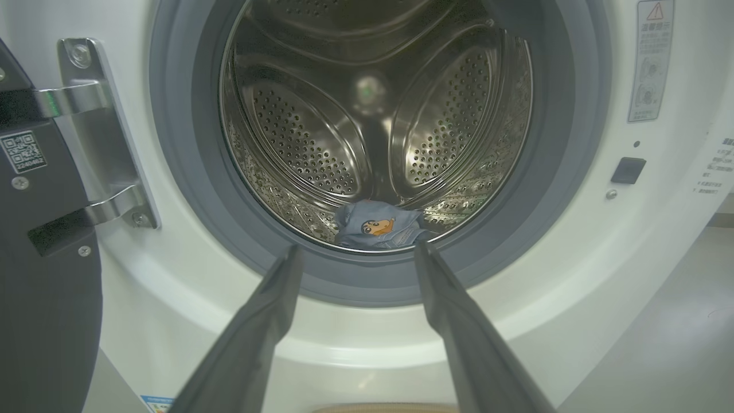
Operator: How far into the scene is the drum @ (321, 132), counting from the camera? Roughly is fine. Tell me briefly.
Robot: 56 centimetres from the camera.
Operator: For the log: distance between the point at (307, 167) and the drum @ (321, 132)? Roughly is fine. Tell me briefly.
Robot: 8 centimetres
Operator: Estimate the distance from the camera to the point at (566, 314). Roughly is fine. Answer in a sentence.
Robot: It's roughly 29 centimetres from the lens.
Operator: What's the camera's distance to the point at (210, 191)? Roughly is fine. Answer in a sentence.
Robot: I'd estimate 22 centimetres.
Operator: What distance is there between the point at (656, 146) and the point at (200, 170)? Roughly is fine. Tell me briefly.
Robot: Roughly 36 centimetres in a straight line.
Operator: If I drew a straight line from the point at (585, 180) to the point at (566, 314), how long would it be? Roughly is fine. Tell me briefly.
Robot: Around 14 centimetres.
